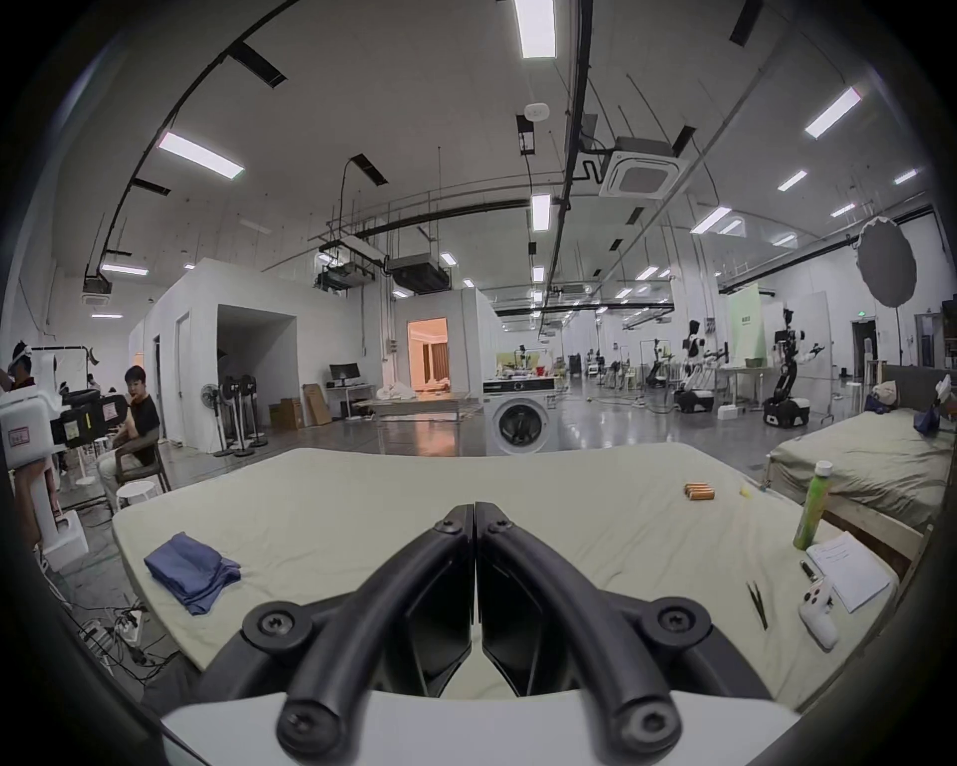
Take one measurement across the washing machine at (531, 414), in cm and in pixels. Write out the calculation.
True span ≈ 58.9 cm
Opposite edges: (485, 417), (557, 413)
Span in pixels = √((557 - 485)² + (417 - 413)²) = 72 px
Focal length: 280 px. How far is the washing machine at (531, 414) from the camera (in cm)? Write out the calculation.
Depth = focal length · true span / span in pixels = 280 · 58.9 / 72 = 229.1 cm
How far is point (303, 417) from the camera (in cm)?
518.9
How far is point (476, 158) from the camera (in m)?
4.74
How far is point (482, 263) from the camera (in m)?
9.19
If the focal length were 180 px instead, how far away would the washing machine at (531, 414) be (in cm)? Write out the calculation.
Depth = focal length · true span / span in pixels = 180 · 58.9 / 72 = 147.2 cm
